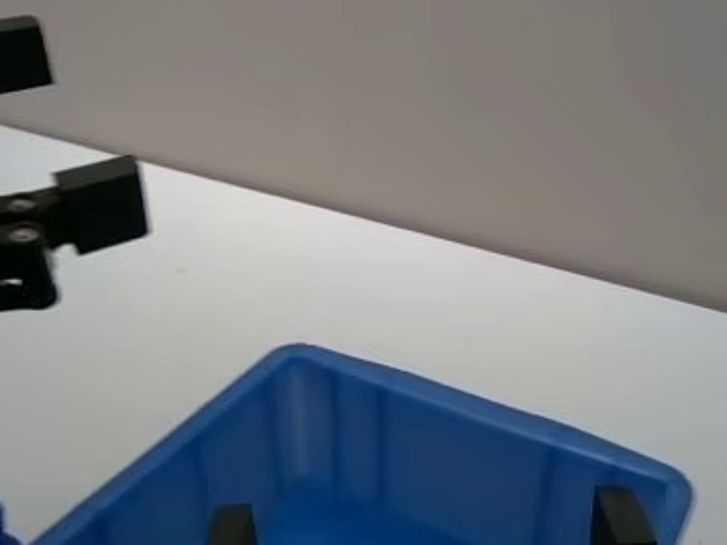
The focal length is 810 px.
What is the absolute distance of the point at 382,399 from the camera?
1.071 ft

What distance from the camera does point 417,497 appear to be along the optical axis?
33.9cm

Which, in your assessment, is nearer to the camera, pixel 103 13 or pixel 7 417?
pixel 7 417

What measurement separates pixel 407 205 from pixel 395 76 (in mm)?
96

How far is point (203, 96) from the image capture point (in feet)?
2.166

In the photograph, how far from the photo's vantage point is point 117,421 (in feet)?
1.386

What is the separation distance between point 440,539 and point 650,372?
7.00 inches

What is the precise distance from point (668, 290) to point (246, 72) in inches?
13.81

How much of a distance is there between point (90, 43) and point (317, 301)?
1.126ft

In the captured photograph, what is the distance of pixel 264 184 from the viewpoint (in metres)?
0.668

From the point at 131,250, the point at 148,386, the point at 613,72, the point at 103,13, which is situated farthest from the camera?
the point at 103,13

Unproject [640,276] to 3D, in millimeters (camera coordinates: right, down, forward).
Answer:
(186, 3, 532)

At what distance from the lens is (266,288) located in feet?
1.742

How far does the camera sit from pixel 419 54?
55.0 centimetres

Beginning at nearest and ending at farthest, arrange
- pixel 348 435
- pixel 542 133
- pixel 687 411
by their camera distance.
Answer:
pixel 348 435, pixel 687 411, pixel 542 133

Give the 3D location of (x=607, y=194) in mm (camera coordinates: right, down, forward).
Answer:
(160, -51, 522)

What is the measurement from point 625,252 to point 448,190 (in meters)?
0.133

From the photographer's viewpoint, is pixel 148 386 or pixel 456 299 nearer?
pixel 148 386

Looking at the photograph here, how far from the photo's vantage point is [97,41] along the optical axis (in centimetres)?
69.3

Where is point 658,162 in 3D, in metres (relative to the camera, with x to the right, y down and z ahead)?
(0.184, -0.069, 0.496)

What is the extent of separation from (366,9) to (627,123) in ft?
0.631

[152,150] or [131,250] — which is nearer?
[131,250]

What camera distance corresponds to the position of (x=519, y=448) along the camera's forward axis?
0.300m
